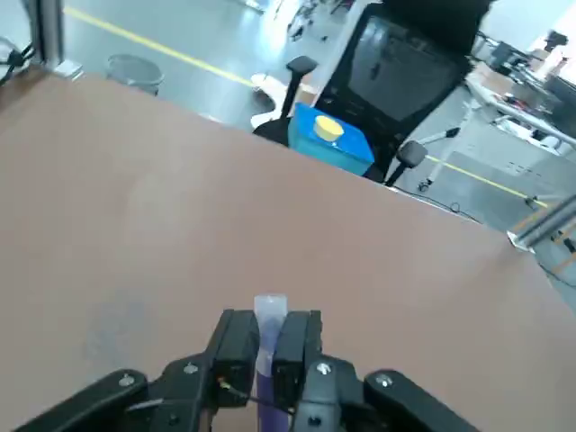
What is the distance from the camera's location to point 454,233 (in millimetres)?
810

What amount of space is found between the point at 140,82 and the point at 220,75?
2.982 ft

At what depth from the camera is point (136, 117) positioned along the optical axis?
0.64 meters

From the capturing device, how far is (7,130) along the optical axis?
51.1 centimetres

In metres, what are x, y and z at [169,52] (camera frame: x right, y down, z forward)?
(-0.873, -1.205, 2.492)

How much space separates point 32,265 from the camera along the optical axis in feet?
1.30

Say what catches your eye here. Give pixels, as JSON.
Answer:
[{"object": "purple marker", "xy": [270, 317]}]

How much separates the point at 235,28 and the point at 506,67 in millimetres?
2372

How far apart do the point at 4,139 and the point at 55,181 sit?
0.10 metres

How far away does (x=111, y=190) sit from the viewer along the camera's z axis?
0.51 m

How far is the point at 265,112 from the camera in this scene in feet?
7.96

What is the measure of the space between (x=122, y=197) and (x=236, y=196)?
0.18 meters

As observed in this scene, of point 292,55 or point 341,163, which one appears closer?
point 341,163

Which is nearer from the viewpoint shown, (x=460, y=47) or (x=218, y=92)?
(x=460, y=47)

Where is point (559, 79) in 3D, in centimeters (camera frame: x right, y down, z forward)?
(171.0, -89.3, 220.0)

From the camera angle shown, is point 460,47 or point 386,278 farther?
point 460,47

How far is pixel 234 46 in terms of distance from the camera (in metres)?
2.99

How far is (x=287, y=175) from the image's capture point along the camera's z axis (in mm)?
706
